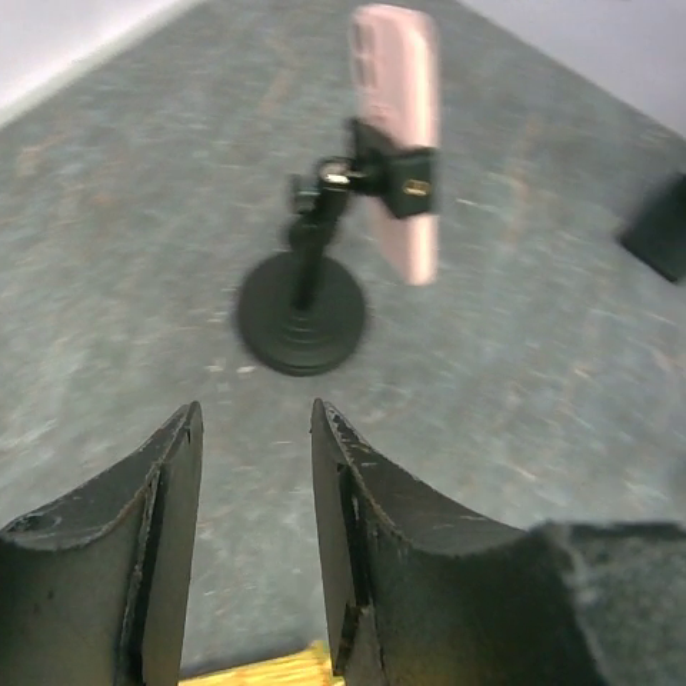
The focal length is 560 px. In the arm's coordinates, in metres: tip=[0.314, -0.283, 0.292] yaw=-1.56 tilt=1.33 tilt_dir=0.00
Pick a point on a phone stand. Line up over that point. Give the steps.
Phone stand: at (300, 315)
Spot straight below the gripper: (254, 540)
Error right in the image ≈ 0.038 m
Error up in the image ≈ 0.170 m
Image right, in the arm's axes = (cos(yaw), sin(yaw)) = (cos(-1.56), sin(-1.56)) = (0.011, -1.000)
Image up, in the arm's axes = (-sin(yaw), cos(yaw)) = (1.000, 0.011)
Move = error right * image right + error up * image up = 0.038 * (0.011, -1.000) + 0.170 * (1.000, 0.011) = (0.170, -0.036) m
Target = tip + move = (0.314, -0.283) + (0.170, -0.036) = (0.484, -0.319) m
Distance to move = sqrt(0.170^2 + (-0.036)^2) = 0.174 m
Lined up to begin with (within 0.02 m)? 0.174 >= 0.02, so no
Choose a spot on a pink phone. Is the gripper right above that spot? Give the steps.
Pink phone: at (392, 39)
Spot straight below the gripper: (254, 540)
Error right in the image ≈ 0.068 m
Error up in the image ≈ 0.207 m
Image right, in the arm's axes = (cos(yaw), sin(yaw)) = (cos(-1.56), sin(-1.56)) = (0.011, -1.000)
Image up, in the arm's axes = (-sin(yaw), cos(yaw)) = (1.000, 0.011)
Move = error right * image right + error up * image up = 0.068 * (0.011, -1.000) + 0.207 * (1.000, 0.011) = (0.208, -0.066) m
Target = tip + move = (0.314, -0.283) + (0.208, -0.066) = (0.522, -0.349) m
Distance to move = sqrt(0.208^2 + (-0.066)^2) = 0.218 m
Lined up (within 0.02 m)? 0.218 >= 0.02, so no
